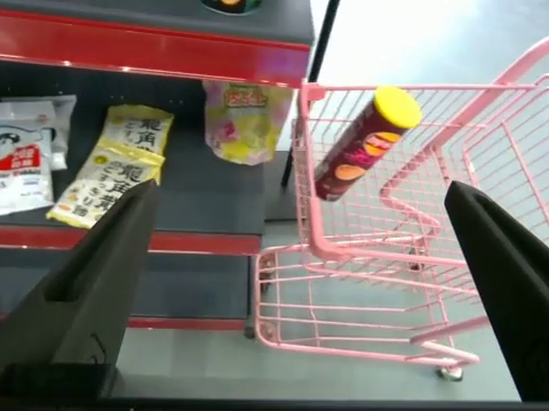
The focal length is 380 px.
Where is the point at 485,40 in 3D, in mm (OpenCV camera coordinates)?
(1238, -971, 2227)

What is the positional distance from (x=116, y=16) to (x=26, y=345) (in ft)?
1.091

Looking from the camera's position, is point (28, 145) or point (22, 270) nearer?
point (28, 145)

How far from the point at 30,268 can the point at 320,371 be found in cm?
84.7

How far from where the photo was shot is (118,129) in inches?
29.73

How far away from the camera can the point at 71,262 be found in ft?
0.278

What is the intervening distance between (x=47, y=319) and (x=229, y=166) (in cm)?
71.5

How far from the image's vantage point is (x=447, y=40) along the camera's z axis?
2.170 m

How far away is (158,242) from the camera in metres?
0.687

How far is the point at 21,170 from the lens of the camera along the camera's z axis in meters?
0.660

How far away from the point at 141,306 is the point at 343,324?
59.1 cm

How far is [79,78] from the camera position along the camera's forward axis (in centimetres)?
74.7

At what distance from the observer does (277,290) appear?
1105 mm

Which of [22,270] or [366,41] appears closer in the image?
[22,270]

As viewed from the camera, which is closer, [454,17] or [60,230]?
[60,230]

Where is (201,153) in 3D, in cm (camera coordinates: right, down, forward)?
(-15.0, -10.7, 78.0)

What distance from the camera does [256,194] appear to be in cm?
75.4

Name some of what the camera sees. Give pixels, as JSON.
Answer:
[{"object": "cart", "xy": [443, 152]}]
